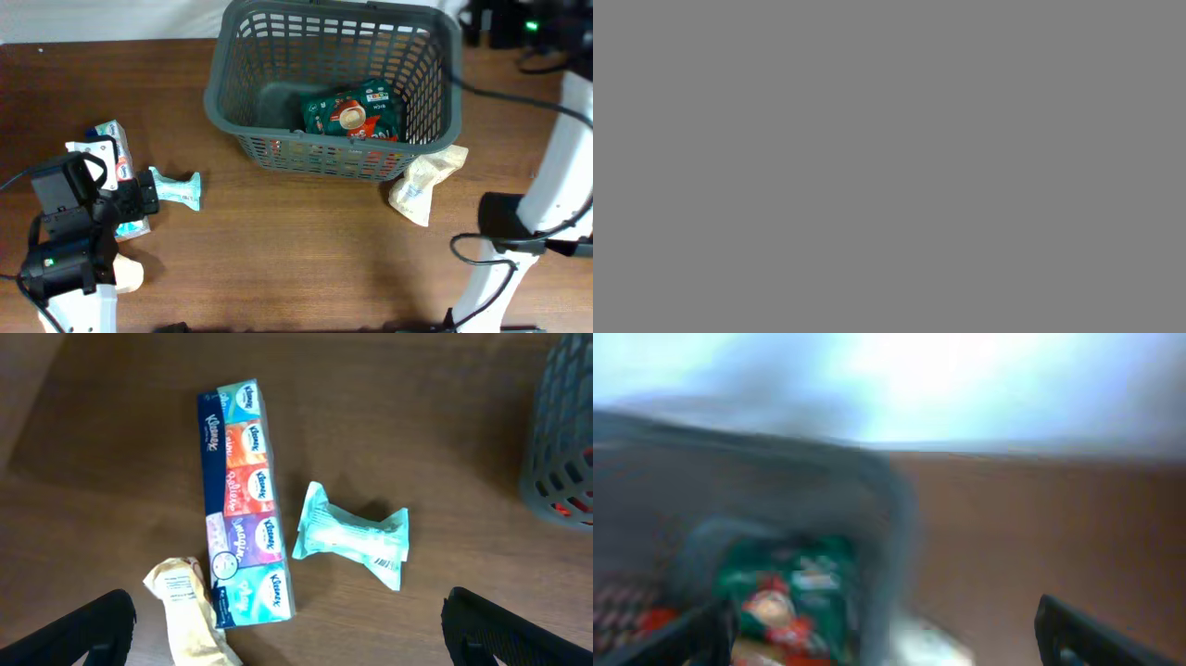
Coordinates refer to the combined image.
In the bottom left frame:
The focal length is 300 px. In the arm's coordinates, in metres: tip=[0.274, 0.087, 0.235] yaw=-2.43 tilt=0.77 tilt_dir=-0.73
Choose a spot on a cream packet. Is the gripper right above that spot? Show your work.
Cream packet: pixel (185, 609)
Going straight down, the gripper lands at: (323, 599)
Offset right in the image ≈ -0.125 m
Offset up in the image ≈ -0.011 m
Image right, in the arm's axes = (cos(yaw), sin(yaw)) = (cos(-2.43), sin(-2.43)) = (-0.757, -0.653)
Image up, in the arm's axes = (-sin(yaw), cos(yaw)) = (0.653, -0.757)
Move = offset right × image right + offset up × image up = -0.125 × (-0.757, -0.653) + (-0.011) × (0.653, -0.757) = (0.087, 0.090) m
New position = tip + move = (0.274, 0.087) + (0.087, 0.090) = (0.361, 0.177) m
Length of the move = √(0.087² + 0.090²) = 0.125 m
Lined up (within 0.02 m)? 0.125 ≥ 0.02, so no
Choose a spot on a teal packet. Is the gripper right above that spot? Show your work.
Teal packet: pixel (356, 534)
Going straight down, the gripper lands at: (323, 599)
Offset right in the image ≈ 0.035 m
Offset up in the image ≈ 0.062 m
Image right, in the arm's axes = (cos(yaw), sin(yaw)) = (cos(-2.43), sin(-2.43)) = (-0.757, -0.653)
Image up, in the arm's axes = (-sin(yaw), cos(yaw)) = (0.653, -0.757)
Move = offset right × image right + offset up × image up = 0.035 × (-0.757, -0.653) + 0.062 × (0.653, -0.757) = (0.014, -0.070) m
New position = tip + move = (0.274, 0.087) + (0.014, -0.070) = (0.288, 0.017) m
Length of the move = √(0.014² + (-0.070)²) = 0.071 m
Lined up (within 0.02 m)? 0.071 ≥ 0.02, so no
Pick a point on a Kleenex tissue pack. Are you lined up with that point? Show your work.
Kleenex tissue pack: pixel (243, 499)
Going straight down, the gripper lands at: (323, 599)
Offset right in the image ≈ -0.080 m
Offset up in the image ≈ 0.098 m
Image right, in the arm's axes = (cos(yaw), sin(yaw)) = (cos(-2.43), sin(-2.43)) = (-0.757, -0.653)
Image up, in the arm's axes = (-sin(yaw), cos(yaw)) = (0.653, -0.757)
Move = offset right × image right + offset up × image up = -0.080 × (-0.757, -0.653) + 0.098 × (0.653, -0.757) = (0.125, -0.022) m
New position = tip + move = (0.274, 0.087) + (0.125, -0.022) = (0.399, 0.065) m
Length of the move = √(0.125² + (-0.022)²) = 0.127 m
Lined up (within 0.02 m)? 0.127 ≥ 0.02, so no
